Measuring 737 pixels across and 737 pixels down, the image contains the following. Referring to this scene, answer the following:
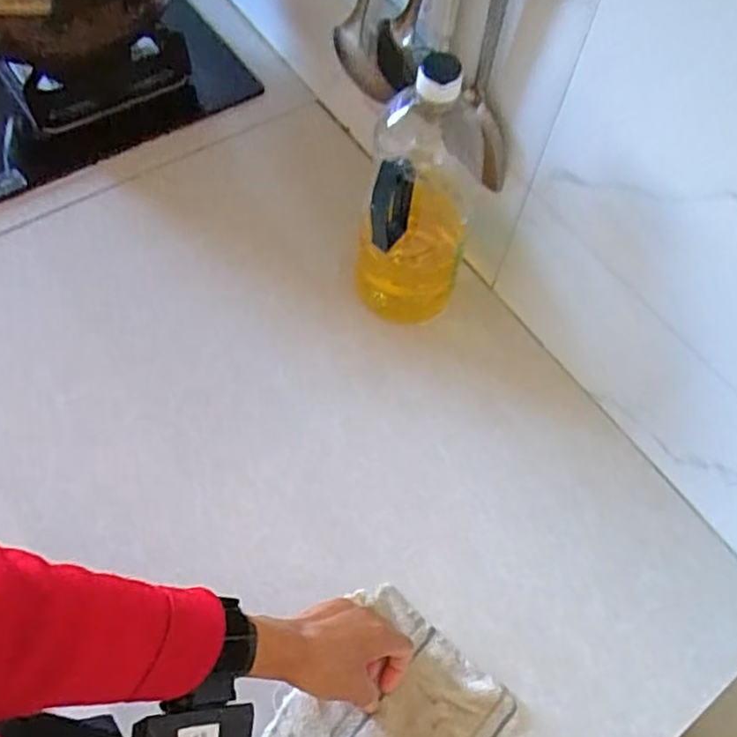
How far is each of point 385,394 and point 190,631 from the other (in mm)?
335

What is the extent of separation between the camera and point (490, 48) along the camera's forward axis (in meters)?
0.560

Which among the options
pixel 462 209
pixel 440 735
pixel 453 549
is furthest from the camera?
pixel 462 209

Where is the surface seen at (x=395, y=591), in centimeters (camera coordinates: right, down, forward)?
(2.5, 20.0, 59.4)

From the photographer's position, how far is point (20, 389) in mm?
695

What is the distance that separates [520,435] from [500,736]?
10.56 inches

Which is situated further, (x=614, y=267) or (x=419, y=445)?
(x=419, y=445)

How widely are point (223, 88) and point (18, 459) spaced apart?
1.813 ft

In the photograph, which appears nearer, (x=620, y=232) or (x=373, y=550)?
(x=620, y=232)

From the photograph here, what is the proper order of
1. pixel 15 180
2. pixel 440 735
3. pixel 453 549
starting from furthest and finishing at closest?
pixel 15 180 → pixel 453 549 → pixel 440 735

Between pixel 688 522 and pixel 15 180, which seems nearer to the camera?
pixel 688 522

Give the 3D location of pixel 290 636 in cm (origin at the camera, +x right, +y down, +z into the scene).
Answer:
(-5.3, 18.5, 46.4)

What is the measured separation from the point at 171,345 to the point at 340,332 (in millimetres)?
179

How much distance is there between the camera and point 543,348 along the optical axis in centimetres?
71.0

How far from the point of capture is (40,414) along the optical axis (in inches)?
26.85

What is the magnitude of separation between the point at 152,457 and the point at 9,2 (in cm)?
43.6

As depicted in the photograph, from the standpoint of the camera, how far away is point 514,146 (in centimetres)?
60.6

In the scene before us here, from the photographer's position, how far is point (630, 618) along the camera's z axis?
59.5 cm

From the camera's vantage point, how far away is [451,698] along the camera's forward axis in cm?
55.4

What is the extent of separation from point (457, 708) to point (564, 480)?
22.9 centimetres

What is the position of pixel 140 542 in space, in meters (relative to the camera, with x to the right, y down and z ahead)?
(-0.205, 0.158, 0.617)

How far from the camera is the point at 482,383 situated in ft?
2.245

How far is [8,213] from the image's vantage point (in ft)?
2.525
